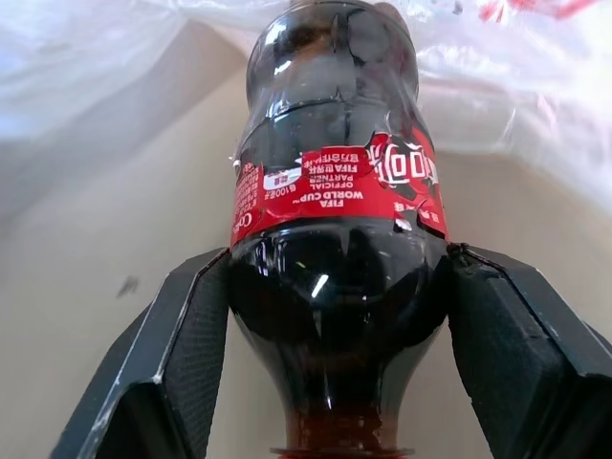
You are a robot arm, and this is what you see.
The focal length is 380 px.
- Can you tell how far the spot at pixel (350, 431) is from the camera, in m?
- The depth is 0.077 meters.
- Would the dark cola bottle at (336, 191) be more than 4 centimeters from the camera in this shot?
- Yes
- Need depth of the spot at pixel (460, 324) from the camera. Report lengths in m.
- Roughly 0.085 meters.
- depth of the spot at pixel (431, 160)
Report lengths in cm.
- Depth: 9.8 centimeters.
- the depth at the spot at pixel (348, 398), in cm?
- Roughly 7.8 centimeters.
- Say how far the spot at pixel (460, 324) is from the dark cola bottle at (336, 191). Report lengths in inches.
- I get 1.6 inches.
